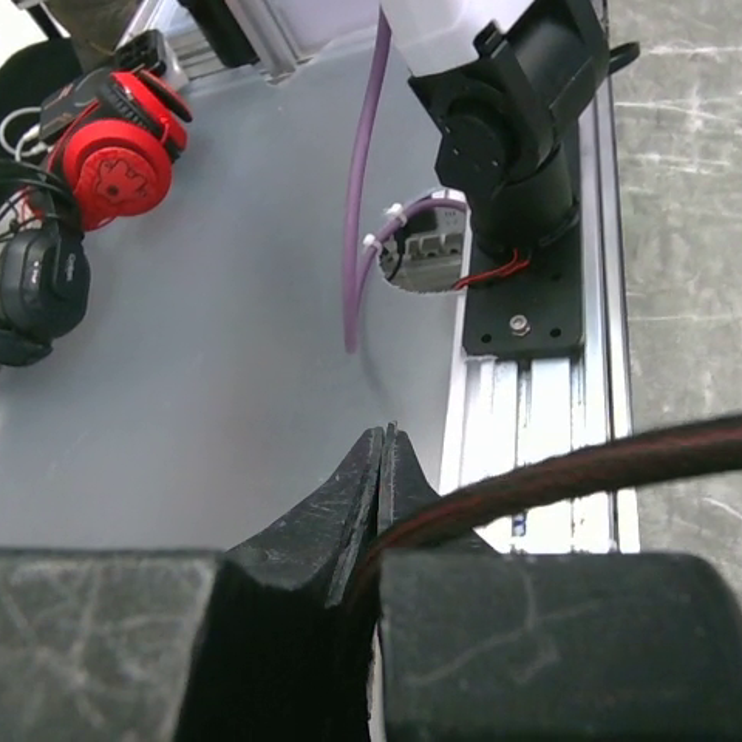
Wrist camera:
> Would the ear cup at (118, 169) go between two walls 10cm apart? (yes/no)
yes
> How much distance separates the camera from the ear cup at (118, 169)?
51.7cm
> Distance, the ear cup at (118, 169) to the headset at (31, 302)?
13.5cm
